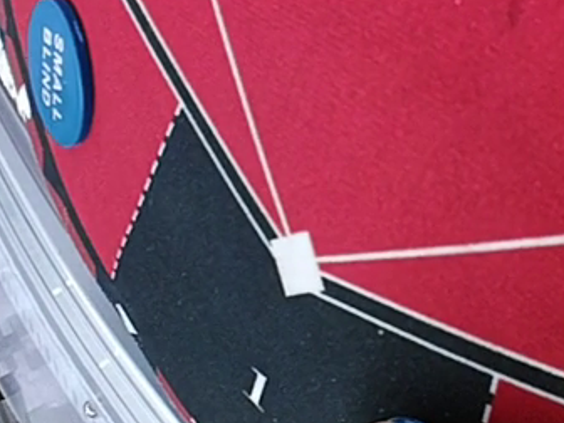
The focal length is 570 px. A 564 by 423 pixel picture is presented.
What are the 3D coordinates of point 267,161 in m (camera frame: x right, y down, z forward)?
(-0.003, -0.009, 0.110)

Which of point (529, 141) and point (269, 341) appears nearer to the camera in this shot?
point (529, 141)

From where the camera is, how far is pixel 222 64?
0.365 feet

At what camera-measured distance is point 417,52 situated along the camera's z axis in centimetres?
7.8

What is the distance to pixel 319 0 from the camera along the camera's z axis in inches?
3.47

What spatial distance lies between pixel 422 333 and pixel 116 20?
0.106 metres

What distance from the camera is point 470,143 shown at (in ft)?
0.249

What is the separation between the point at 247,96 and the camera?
0.356ft

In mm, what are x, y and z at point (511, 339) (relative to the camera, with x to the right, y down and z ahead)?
(35, 20, 81)

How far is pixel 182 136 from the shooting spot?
0.426ft

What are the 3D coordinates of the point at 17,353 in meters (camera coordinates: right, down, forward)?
(-0.217, 0.111, 0.423)

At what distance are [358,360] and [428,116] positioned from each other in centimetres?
5.2

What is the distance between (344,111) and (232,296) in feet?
0.199

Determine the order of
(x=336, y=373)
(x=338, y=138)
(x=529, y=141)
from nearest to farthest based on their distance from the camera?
1. (x=529, y=141)
2. (x=338, y=138)
3. (x=336, y=373)

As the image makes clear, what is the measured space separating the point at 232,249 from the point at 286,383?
34mm

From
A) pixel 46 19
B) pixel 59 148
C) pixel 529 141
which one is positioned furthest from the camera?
pixel 59 148

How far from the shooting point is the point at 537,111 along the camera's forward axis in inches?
2.64

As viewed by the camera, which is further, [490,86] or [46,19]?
[46,19]

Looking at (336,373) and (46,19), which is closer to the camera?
(336,373)

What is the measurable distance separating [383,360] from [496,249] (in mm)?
36

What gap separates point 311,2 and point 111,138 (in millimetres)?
88

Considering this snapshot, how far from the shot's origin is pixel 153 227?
155 mm

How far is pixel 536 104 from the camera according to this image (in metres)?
0.067
